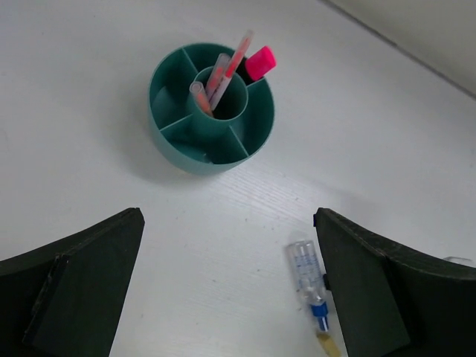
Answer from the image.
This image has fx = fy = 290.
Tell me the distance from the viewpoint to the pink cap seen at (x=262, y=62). Around 33.1 cm
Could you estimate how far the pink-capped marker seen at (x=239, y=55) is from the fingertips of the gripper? Around 20.9 cm
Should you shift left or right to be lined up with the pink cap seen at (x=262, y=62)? Right
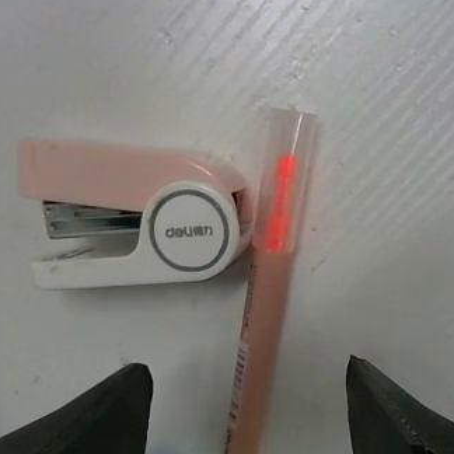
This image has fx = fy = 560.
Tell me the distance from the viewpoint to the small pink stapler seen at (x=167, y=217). Around 14.0 cm
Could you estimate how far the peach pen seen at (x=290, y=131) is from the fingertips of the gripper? Around 6.8 cm
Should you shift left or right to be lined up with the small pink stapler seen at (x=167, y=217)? Left
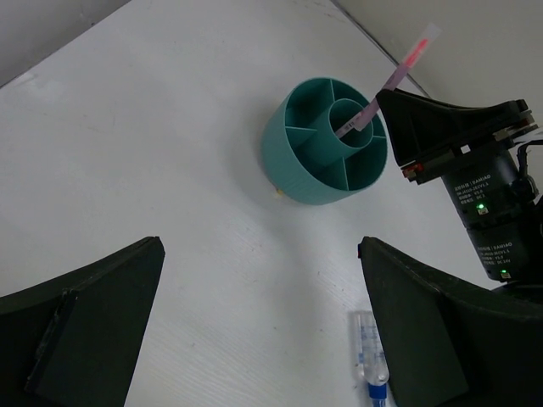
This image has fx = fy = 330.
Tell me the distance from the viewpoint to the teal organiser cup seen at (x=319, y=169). Around 42.3 cm
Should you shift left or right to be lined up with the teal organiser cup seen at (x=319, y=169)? Right
